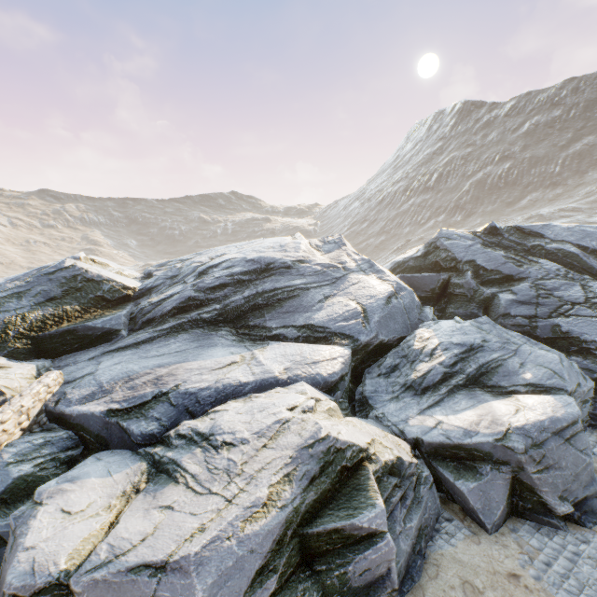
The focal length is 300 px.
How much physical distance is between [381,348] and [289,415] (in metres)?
6.56

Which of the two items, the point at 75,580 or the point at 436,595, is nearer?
the point at 75,580

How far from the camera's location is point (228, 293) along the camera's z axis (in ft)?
46.1

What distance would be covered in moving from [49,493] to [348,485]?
6266 millimetres

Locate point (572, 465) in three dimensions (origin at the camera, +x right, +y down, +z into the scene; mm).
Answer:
(6789, 4129, 7402)

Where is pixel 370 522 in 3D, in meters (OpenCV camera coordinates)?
(1.16, 3.61, 4.80)

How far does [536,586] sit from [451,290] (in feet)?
41.9

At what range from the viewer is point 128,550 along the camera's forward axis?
4.43m

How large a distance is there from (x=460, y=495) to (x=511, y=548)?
1.27 metres

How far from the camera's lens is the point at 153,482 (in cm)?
622

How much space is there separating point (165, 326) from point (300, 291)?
612 cm

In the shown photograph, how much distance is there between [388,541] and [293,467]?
6.01 ft

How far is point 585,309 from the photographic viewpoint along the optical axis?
12.1 m

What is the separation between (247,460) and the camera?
5539 millimetres

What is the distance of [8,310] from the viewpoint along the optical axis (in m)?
11.8

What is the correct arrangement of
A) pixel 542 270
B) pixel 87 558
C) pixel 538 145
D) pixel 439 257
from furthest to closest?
1. pixel 538 145
2. pixel 439 257
3. pixel 542 270
4. pixel 87 558

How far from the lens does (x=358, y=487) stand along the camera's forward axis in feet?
18.0

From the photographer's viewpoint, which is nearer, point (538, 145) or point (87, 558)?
point (87, 558)

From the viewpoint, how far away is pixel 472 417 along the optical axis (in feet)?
27.2

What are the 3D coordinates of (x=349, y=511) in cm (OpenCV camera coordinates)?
(85, 355, 497)

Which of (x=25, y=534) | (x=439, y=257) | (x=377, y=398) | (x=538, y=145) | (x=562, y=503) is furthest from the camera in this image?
(x=538, y=145)

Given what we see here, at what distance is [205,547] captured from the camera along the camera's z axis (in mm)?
4094

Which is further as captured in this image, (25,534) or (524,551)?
(524,551)
